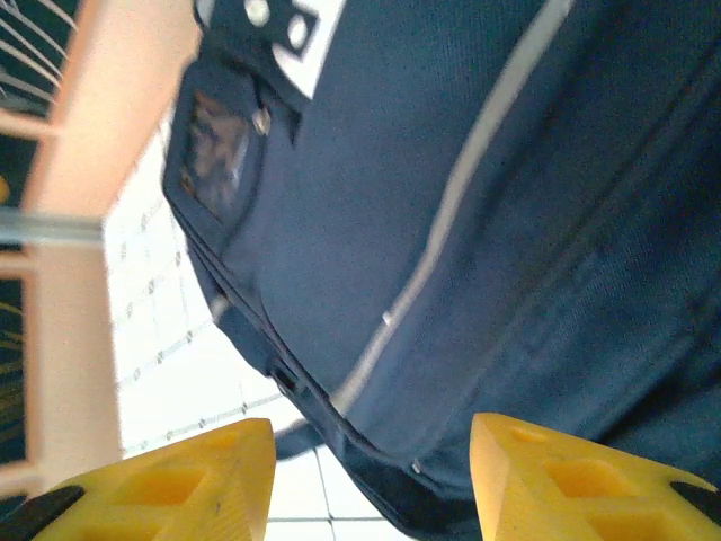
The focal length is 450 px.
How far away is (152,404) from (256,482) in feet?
1.971

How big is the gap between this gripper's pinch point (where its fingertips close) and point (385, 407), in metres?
0.106

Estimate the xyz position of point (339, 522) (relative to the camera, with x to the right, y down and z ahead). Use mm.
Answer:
(-15, 181, 324)

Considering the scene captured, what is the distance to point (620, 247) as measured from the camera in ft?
0.438

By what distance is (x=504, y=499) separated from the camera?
7.2cm

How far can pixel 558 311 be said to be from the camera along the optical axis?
0.144 metres

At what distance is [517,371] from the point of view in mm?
156

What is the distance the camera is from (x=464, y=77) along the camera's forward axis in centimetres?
15.5

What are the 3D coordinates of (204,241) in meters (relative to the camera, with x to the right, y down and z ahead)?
(-0.116, -0.025, 0.332)

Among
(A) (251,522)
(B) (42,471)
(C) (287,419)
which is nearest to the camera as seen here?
(A) (251,522)

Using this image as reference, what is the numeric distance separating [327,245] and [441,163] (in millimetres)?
74

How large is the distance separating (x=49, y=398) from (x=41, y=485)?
13.0 cm

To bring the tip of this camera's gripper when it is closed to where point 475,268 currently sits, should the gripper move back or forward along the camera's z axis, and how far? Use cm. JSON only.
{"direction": "forward", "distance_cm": 6.6}

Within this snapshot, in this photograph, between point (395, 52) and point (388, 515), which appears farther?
point (388, 515)

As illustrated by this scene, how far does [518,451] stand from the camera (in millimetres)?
71

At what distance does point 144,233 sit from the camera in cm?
63.8

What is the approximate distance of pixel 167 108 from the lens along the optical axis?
0.598 metres

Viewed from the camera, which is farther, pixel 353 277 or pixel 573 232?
pixel 353 277

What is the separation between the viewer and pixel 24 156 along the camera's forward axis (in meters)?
0.652

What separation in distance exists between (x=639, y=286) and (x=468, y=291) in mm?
54

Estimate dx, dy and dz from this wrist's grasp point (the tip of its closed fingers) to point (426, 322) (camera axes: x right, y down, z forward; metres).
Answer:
(0.024, -0.016, 0.080)

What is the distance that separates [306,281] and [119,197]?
0.627 m

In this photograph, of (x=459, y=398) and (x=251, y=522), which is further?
(x=459, y=398)

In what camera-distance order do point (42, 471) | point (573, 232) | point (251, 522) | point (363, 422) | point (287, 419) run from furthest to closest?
1. point (42, 471)
2. point (287, 419)
3. point (363, 422)
4. point (573, 232)
5. point (251, 522)

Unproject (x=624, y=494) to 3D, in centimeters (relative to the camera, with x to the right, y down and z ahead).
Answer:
(3.7, 3.0, 6.1)

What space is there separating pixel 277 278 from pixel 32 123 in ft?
1.879

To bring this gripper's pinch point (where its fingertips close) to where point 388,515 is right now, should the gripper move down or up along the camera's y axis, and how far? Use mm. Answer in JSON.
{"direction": "down", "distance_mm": 90}
